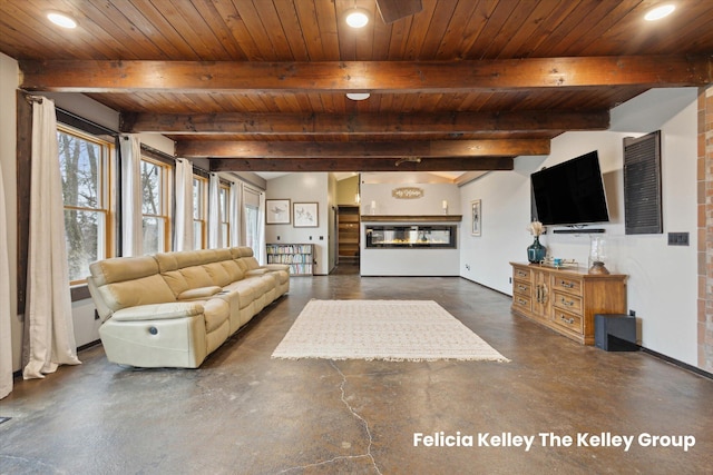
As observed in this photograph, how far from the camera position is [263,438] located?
185 cm

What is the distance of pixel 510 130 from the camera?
387 cm

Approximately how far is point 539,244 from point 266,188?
7.18 metres

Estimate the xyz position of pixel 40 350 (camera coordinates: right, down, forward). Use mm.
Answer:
(-2627, 945, 2672)

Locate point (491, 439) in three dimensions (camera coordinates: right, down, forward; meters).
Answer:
(0.78, 1.16, 1.84)

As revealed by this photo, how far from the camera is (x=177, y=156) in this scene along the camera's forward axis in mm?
5016

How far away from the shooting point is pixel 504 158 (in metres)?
5.92

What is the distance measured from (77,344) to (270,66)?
3304mm

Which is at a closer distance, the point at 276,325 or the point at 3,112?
the point at 3,112

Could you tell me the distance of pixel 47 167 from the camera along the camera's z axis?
9.07 feet

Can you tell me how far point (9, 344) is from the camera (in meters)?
2.42

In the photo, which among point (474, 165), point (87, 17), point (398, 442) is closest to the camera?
point (398, 442)

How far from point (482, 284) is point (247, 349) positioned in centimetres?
552

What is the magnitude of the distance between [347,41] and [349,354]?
2701mm

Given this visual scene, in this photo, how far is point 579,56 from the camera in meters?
2.62

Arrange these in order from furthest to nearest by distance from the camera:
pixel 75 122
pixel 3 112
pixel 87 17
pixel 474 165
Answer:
pixel 474 165, pixel 75 122, pixel 3 112, pixel 87 17

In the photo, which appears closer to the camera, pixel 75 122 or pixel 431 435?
pixel 431 435

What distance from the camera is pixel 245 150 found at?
5141 millimetres

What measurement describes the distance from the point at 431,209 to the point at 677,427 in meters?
6.96

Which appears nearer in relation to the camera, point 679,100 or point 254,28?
point 254,28

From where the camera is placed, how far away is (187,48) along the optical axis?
252 centimetres

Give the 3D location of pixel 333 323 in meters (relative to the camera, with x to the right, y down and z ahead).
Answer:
(-0.30, 1.11, 4.17)

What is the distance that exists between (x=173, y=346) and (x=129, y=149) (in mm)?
2561
